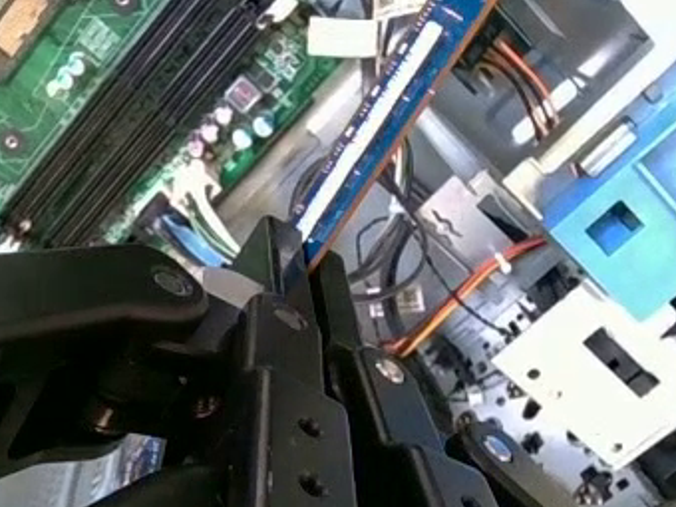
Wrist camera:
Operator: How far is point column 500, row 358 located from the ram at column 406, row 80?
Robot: 3.8 inches.
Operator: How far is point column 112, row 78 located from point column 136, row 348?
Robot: 9.1 inches.
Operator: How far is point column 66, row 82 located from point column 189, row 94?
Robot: 1.9 inches.
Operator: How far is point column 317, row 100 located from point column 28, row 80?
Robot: 4.6 inches.
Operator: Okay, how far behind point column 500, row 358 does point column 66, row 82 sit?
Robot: 3.4 inches.
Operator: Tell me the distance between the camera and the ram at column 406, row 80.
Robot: 6.0 inches.
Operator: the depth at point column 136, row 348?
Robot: 4.0 inches.
